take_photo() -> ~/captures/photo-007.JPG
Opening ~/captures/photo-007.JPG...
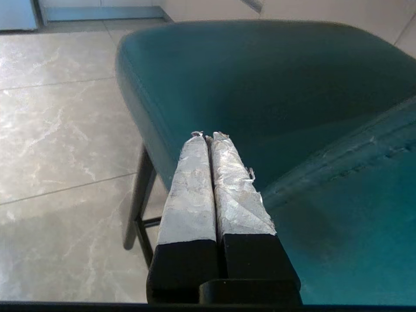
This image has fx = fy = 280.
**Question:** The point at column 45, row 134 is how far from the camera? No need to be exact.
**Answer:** 98cm.

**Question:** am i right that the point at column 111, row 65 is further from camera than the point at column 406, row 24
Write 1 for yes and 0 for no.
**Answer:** 1

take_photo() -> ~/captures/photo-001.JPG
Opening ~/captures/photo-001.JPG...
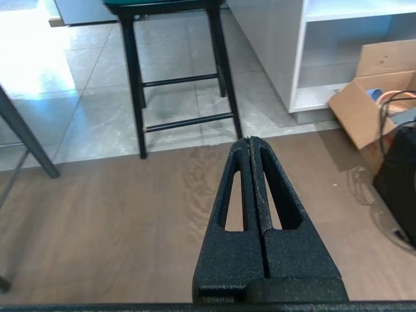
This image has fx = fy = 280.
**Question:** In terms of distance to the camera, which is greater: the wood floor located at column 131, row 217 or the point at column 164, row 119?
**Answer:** The point at column 164, row 119.

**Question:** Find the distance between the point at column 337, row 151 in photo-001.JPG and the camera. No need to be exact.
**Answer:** 105cm.

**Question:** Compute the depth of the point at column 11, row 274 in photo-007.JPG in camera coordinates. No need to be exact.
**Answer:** 64cm.

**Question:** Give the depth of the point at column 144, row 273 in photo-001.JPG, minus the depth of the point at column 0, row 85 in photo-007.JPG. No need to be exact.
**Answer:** -33cm.

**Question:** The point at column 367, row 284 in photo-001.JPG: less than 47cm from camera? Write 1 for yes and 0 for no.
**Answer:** 0

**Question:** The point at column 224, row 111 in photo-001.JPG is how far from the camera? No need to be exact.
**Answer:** 131cm.

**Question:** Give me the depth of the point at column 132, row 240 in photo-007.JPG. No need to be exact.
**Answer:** 74cm.

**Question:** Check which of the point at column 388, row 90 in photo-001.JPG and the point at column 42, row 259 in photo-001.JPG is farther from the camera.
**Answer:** The point at column 388, row 90 in photo-001.JPG.

